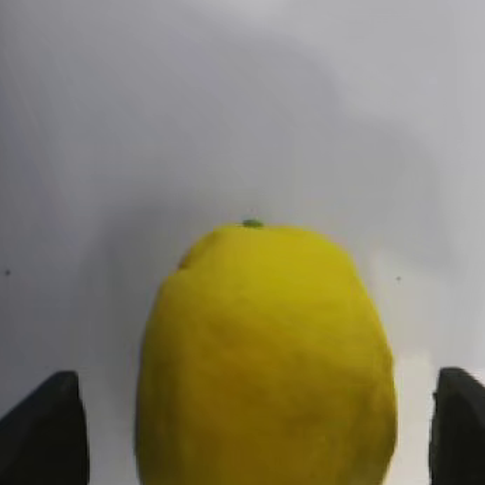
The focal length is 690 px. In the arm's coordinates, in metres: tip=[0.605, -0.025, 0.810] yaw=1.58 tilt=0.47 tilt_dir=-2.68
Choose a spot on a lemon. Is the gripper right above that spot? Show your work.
Lemon: pixel (265, 411)
Spot straight below the gripper: (254, 417)
Offset right in the image ≈ 0.004 m
Offset up in the image ≈ 0.004 m
Image right, in the arm's axes = (cos(yaw), sin(yaw)) = (cos(1.58), sin(1.58)) = (-0.009, 1.000)
Image up, in the arm's axes = (-sin(yaw), cos(yaw)) = (-1.000, -0.009)
Move = offset right × image right + offset up × image up = 0.004 × (-0.009, 1.000) + 0.004 × (-1.000, -0.009) = (-0.004, 0.004) m
New position = tip + move = (0.605, -0.025) + (-0.004, 0.004) = (0.601, -0.021) m
Distance to move = √((-0.004)² + 0.004²) = 0.006 m
Lined up (within 0.02 m)? 0.006 < 0.02, so yes
